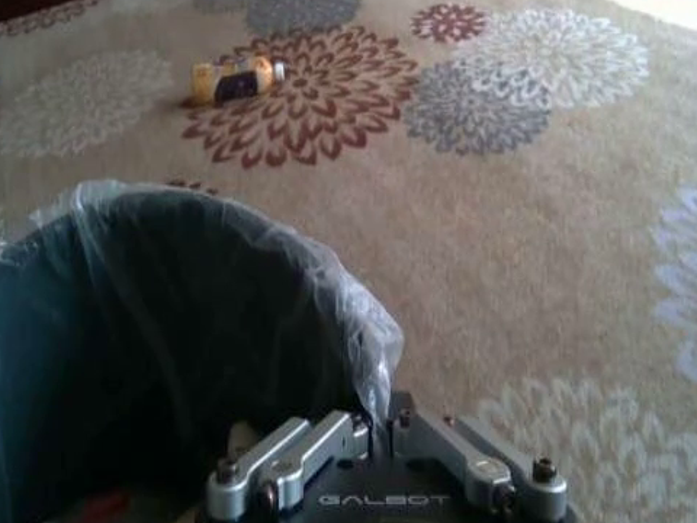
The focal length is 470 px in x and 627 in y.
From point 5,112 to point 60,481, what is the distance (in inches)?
50.55

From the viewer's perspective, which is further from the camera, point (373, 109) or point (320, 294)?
point (373, 109)

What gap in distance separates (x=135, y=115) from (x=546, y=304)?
967mm

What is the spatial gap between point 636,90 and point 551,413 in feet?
2.257

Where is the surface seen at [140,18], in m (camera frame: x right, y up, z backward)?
(-0.680, 0.597, -1.531)

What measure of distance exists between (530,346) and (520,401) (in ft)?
0.237

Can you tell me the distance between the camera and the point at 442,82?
1085 mm

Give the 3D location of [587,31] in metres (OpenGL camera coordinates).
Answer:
(0.599, 0.432, -1.177)

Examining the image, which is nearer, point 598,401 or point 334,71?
point 598,401

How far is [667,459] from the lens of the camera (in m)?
0.523

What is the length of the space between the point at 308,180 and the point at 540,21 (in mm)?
768

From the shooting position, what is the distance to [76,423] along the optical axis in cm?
22.7

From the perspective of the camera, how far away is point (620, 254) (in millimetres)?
711

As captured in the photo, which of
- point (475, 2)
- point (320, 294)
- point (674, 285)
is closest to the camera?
point (320, 294)

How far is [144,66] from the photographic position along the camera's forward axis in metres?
1.301

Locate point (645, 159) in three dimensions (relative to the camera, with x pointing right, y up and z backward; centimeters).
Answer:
(53.3, 13.8, -84.5)

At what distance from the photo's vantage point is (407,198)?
0.843 metres

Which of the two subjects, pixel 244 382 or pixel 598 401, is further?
pixel 598 401

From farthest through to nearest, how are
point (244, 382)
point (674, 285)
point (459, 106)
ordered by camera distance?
point (459, 106), point (674, 285), point (244, 382)

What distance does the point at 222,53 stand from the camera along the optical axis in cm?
129.8

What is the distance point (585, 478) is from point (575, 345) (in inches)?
5.75

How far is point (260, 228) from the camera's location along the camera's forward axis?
213 millimetres

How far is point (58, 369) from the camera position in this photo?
0.719 ft
